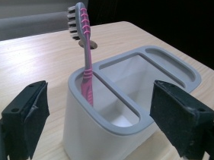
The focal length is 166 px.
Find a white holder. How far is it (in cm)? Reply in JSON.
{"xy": [90, 146], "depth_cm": 14.5}
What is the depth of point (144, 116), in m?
0.129
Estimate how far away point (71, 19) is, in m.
0.140
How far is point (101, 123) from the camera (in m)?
0.117
